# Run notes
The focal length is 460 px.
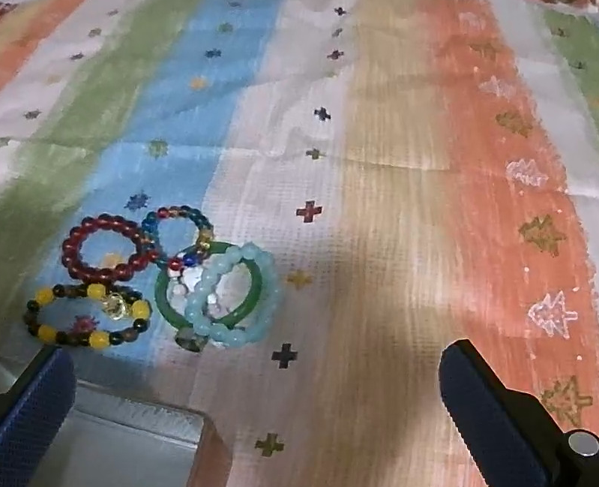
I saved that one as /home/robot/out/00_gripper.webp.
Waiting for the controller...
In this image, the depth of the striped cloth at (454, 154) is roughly 15.1 inches.
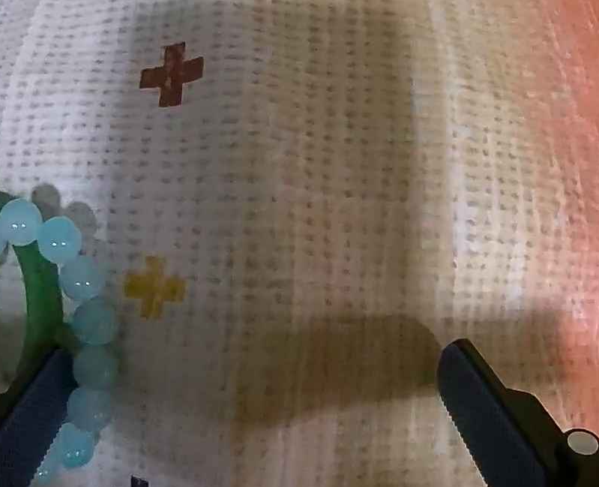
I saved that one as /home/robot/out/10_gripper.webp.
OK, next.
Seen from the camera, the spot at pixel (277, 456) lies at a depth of 4.0 inches.
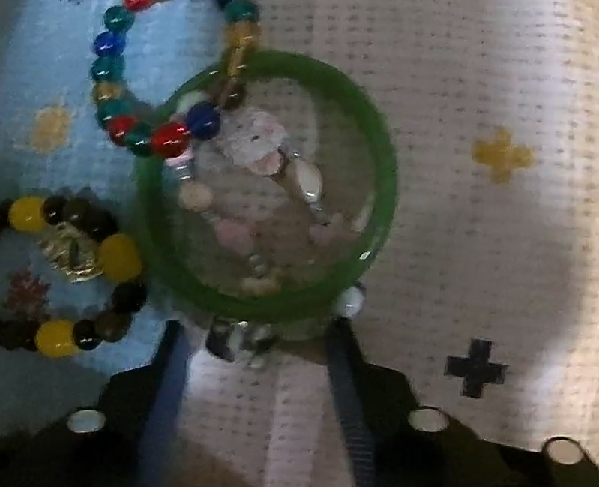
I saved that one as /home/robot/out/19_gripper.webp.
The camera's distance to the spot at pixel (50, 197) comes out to 5.2 inches.
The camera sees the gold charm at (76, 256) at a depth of 5.1 inches.
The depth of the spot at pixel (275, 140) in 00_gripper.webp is 15.6 inches.
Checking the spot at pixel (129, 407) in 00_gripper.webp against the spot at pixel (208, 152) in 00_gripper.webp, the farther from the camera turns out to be the spot at pixel (208, 152) in 00_gripper.webp.
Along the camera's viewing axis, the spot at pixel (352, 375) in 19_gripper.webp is 3.6 inches out.
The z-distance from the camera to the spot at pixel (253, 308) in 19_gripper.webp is 4.6 inches.
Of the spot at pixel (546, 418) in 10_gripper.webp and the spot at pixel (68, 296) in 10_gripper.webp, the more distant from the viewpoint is the spot at pixel (68, 296) in 10_gripper.webp.
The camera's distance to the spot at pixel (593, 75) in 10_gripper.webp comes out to 5.2 inches.
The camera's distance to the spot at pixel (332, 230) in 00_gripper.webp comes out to 13.2 inches.
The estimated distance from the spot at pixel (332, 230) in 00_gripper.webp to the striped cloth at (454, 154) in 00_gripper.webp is 5.5 inches.
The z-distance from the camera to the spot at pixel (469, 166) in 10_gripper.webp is 4.7 inches.
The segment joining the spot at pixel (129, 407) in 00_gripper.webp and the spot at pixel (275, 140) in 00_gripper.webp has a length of 10.2 inches.
